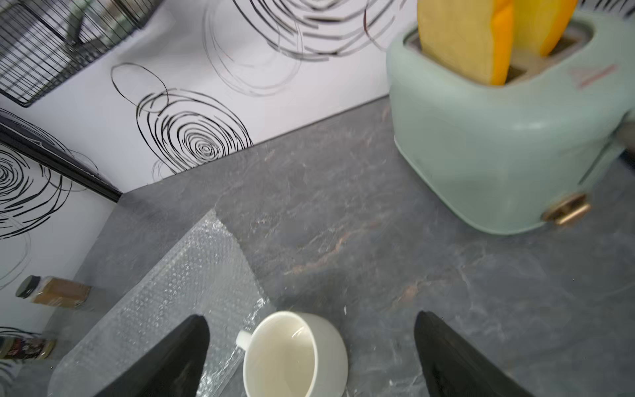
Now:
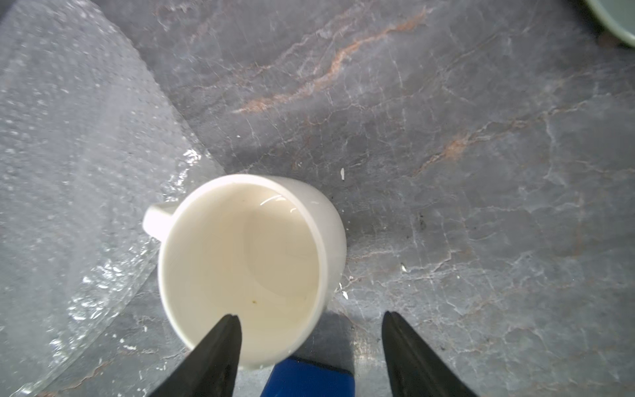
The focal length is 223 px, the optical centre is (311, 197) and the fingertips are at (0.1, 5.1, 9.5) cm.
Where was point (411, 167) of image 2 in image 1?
[385, 305]
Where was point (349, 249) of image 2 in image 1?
[351, 366]
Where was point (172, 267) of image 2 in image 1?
[249, 371]
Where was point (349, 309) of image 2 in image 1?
out of view
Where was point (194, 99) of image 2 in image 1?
[264, 267]
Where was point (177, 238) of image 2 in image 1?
[251, 351]
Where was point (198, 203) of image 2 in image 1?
[263, 328]
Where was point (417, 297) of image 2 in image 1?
out of view
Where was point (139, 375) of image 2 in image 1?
out of view
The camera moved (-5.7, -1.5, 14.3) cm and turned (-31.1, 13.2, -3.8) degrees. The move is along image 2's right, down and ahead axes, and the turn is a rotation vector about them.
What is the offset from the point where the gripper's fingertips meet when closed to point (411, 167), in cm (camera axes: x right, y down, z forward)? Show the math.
Same point in image 1: (385, 305)
Lens distortion: small
Without the rotation = (385, 305) rotated by (31.1, -13.2, 3.8) degrees = (323, 177)
Parallax in x = 323 − 411 = -88 px
Pixels from centre = 323 − 311 = 12 px
Depth = (focal length × move right − pixels from centre × move ahead) ÷ parallax = (223 × (-5.7) − 12 × 14.3) ÷ (-88) = (-1271.1 − 171.6) ÷ (-88) = -1442.7 ÷ (-88) = 16.4 cm
Right of the camera = (x − centre x) × depth ÷ focal length = (411 − 311) × 16.4 ÷ 223 = 7.4 cm
Down from the camera = (y − centre y) × depth ÷ focal length = (167 − 197) × 16.4 ÷ 223 = -2.2 cm
Offset = (right, down, depth) − fingertips = (7.4, -2.2, 16.4) − (0.1, 5.1, 9.5) = (7.3, -7.3, 6.9) cm
Would the fingertips close on that exact spot? no
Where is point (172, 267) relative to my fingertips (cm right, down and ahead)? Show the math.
Same point in image 1: (249, 371)
Lens distortion: small, but non-square pixels can throw off triangulation
Depth by eye ≈ 11.1 cm
Right of the camera ≈ -6.9 cm
Down from the camera ≈ 3.2 cm
Offset = (right, down, depth) − fingertips = (-6.9, 3.2, 11.1) − (0.1, 5.1, 9.5) = (-7.0, -1.9, 1.6) cm
Would the fingertips close on that exact spot? no
